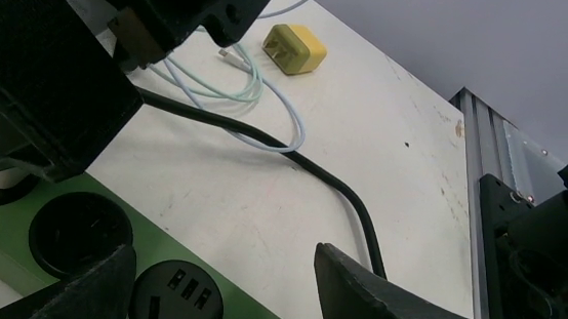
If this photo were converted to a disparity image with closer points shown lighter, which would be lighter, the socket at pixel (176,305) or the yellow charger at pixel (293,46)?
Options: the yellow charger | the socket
the socket
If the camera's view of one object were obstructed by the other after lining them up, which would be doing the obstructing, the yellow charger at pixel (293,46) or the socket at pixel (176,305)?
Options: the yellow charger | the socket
the socket
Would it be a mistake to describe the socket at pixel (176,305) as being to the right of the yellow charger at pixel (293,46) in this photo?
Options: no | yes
yes
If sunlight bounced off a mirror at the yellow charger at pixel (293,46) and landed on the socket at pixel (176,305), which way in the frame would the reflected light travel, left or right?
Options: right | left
left
